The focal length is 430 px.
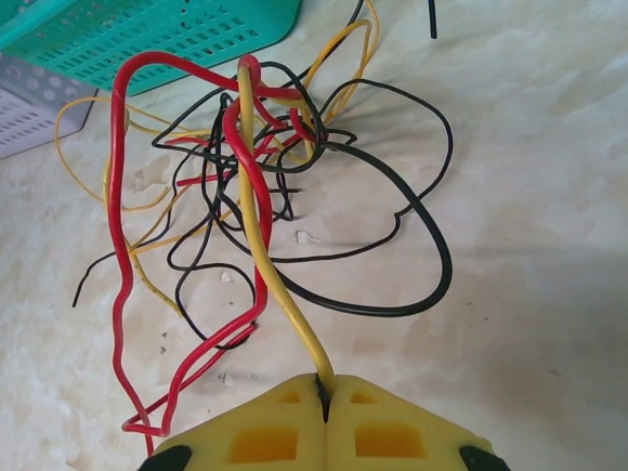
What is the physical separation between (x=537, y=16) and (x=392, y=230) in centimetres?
11.5

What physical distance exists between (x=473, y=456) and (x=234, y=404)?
158 mm

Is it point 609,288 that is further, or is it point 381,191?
point 381,191

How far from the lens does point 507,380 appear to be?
0.141 m

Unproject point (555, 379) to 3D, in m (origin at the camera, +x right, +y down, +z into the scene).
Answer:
(0.078, 0.046, 0.133)

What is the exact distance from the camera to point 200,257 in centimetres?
25.0

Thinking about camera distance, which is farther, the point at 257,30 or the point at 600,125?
the point at 257,30

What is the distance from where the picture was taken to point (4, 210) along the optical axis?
45.3cm

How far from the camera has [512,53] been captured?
18.6cm

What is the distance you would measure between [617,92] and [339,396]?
157mm

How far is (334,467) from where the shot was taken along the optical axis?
0.193ft

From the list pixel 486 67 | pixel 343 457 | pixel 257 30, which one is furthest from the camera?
pixel 257 30

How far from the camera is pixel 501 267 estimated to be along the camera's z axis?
155 millimetres

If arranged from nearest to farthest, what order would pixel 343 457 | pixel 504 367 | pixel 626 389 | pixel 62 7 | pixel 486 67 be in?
pixel 343 457 → pixel 626 389 → pixel 504 367 → pixel 486 67 → pixel 62 7

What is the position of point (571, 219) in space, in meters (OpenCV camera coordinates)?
(0.092, -0.006, 0.148)

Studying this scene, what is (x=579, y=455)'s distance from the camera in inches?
4.84

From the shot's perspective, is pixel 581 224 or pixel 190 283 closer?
pixel 581 224

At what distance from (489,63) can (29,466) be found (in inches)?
13.69

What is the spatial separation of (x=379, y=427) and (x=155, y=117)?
330 mm

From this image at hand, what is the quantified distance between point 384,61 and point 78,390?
27.0 cm

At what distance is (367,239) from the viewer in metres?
0.192

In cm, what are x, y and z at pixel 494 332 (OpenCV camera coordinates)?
(6.4, 3.5, 14.9)

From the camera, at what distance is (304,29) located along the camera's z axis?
0.278 meters
